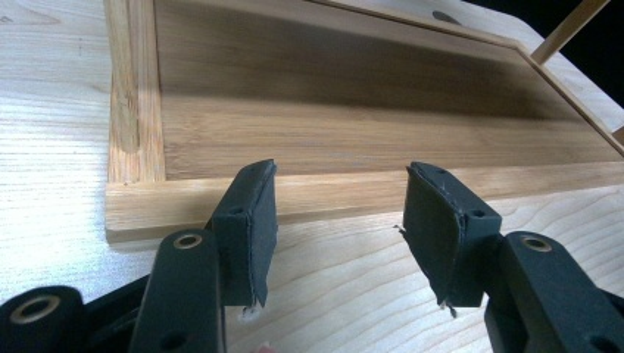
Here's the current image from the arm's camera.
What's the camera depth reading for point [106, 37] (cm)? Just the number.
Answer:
17.6
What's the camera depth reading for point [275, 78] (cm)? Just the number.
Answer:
19.8
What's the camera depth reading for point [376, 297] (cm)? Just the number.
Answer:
13.8
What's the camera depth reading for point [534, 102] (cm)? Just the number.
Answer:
32.8
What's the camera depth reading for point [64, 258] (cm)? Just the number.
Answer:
10.7
